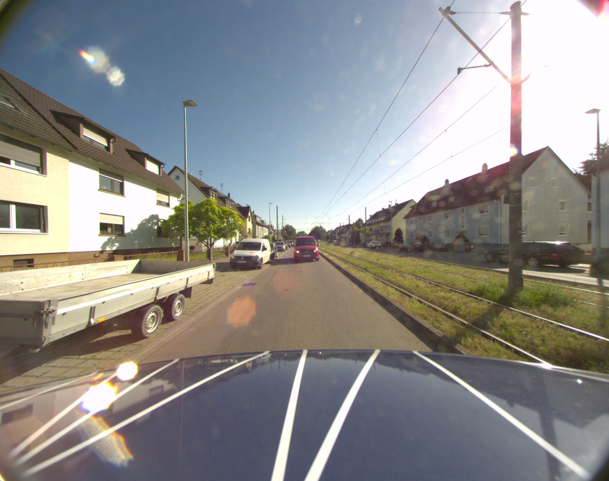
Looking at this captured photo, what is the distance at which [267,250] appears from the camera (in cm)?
1444

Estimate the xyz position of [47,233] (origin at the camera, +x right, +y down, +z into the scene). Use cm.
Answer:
(-1233, -44, 1022)

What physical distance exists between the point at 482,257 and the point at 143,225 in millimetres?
27841

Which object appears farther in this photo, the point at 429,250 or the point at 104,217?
the point at 429,250

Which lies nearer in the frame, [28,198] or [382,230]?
[28,198]

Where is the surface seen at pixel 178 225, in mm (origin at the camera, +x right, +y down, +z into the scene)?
(-9993, -1367, 16790)

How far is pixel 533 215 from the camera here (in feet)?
80.0

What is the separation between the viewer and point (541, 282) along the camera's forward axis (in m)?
7.67

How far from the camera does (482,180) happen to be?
30.7 metres

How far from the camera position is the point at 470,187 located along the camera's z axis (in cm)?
3235

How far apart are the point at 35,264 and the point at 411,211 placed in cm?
5089

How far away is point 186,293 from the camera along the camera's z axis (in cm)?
456

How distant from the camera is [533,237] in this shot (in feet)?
80.2

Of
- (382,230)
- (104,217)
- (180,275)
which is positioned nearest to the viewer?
(180,275)

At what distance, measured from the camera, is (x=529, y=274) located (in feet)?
33.1

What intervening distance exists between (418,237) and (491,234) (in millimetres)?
10377

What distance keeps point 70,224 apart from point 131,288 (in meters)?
10.9

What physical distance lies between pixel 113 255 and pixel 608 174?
1395 inches

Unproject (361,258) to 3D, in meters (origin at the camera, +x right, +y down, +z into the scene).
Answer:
(4.71, 1.30, 18.16)

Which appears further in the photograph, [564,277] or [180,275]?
[564,277]

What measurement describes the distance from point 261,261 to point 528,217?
30.7m

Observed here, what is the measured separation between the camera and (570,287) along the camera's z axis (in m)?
6.83

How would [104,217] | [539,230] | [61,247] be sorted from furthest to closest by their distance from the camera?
[539,230] > [104,217] > [61,247]
